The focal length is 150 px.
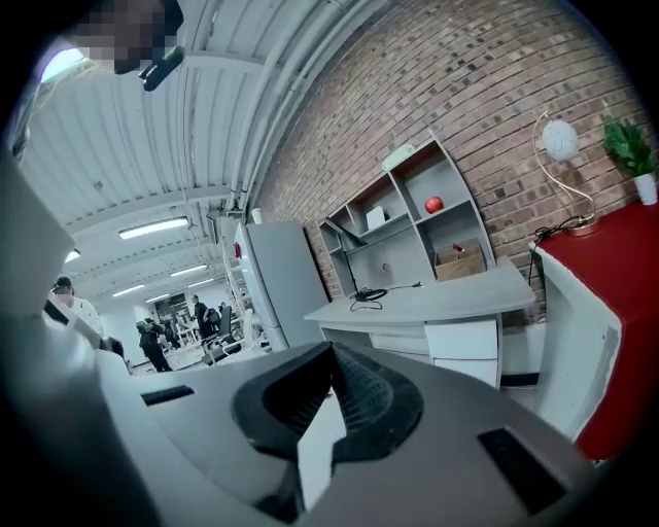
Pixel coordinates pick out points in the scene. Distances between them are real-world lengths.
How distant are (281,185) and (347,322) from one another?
170.4 centimetres

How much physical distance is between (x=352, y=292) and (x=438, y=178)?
887 millimetres

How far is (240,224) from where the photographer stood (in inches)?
43.61

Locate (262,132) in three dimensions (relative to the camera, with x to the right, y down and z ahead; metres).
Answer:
(-0.730, -1.398, 1.264)

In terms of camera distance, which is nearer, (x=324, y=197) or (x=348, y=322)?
(x=348, y=322)

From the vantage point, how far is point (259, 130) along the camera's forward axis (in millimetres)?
1227

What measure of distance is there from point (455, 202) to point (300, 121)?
152.6cm

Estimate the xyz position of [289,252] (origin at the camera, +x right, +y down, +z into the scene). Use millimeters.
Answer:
(-353, -98, 1299)

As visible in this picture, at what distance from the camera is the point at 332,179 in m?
1.10

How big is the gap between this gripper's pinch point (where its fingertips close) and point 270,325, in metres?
1.20

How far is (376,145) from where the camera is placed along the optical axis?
2.515ft

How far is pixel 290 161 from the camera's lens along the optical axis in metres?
1.43

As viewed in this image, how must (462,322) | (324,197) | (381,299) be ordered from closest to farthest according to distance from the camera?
(462,322), (381,299), (324,197)

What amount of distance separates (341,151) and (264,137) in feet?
3.56

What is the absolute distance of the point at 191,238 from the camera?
10.343 feet

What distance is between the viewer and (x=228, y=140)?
147.5 cm

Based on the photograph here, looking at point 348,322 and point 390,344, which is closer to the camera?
point 348,322

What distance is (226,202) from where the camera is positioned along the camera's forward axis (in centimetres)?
259.1

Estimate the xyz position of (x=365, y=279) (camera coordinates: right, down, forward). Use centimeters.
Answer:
(24.1, 11.0, 107.9)

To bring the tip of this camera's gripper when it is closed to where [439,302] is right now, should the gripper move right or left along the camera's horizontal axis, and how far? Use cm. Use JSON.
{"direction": "right", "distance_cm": 33.7}

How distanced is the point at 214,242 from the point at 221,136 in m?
2.74

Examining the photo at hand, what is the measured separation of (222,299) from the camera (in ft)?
14.00

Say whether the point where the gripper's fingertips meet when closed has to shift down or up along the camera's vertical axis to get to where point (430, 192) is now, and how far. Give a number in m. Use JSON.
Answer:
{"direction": "up", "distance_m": 0.397}

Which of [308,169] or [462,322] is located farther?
[308,169]

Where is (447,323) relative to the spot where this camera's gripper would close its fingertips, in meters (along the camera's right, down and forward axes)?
(0.326, 0.111, 0.244)

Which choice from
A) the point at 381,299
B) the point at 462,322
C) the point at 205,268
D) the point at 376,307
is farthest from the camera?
the point at 205,268

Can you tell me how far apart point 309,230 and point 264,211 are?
1262 mm
